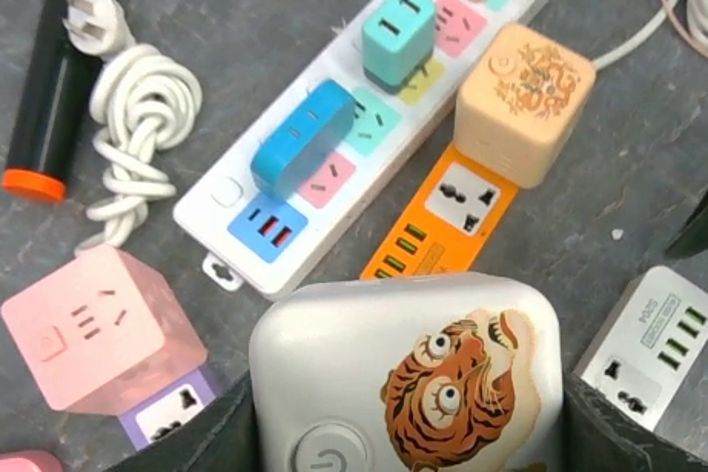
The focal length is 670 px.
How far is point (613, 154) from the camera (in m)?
0.428
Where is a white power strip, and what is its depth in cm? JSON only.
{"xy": [267, 236], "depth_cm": 37.5}
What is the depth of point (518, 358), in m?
0.119
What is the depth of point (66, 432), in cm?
37.7
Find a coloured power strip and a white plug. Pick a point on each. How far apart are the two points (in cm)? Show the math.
Coloured power strip: pixel (461, 200), depth ≈ 38.4 cm
White plug: pixel (95, 23), depth ≈ 37.7 cm
Offset across the image ≈ 23.2 cm
Depth offset = 38.4 − 37.7 = 0.7 cm
Straight-line distance = √(offset across the image² + depth offset²) = √(23.2² + 0.7²) = 23.2 cm
